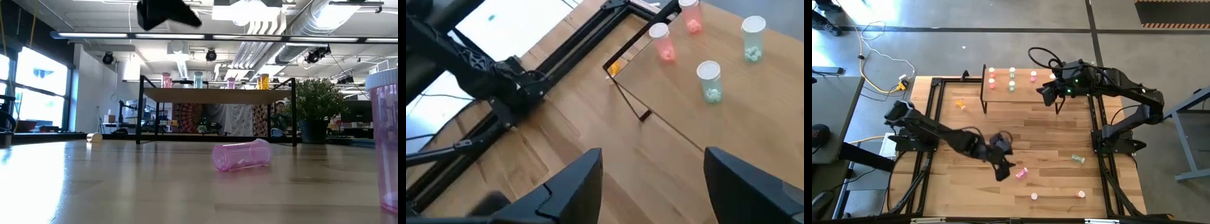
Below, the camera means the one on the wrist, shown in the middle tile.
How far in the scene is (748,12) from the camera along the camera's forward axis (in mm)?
1638

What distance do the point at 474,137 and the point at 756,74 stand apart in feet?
2.04

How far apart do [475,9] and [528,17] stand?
1.78m

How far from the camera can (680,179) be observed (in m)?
0.48

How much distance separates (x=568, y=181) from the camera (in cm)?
7.7

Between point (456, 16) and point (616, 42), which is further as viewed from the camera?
point (456, 16)

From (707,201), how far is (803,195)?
41.5cm

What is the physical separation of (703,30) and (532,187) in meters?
0.45

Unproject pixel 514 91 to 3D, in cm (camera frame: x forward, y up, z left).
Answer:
(67.8, 4.9, 20.9)

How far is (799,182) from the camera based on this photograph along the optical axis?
0.28 metres

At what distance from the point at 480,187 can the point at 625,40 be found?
478 millimetres

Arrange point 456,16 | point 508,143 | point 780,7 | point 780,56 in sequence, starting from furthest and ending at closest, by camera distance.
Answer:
point 780,7
point 456,16
point 508,143
point 780,56

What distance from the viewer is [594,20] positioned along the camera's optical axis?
752mm

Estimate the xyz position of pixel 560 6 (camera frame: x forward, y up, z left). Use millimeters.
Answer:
(2470, 910, 377)

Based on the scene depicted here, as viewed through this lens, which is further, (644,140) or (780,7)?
(780,7)

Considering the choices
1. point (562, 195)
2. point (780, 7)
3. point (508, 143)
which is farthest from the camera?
point (780, 7)

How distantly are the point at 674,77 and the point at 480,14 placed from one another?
3.00 m

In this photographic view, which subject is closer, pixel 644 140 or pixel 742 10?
pixel 644 140

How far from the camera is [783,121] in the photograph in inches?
12.26

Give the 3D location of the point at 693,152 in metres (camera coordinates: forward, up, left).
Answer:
(0.490, -0.073, -0.158)

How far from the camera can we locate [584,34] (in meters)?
0.75

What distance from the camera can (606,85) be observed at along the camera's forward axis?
0.65m

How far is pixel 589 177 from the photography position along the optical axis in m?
0.08
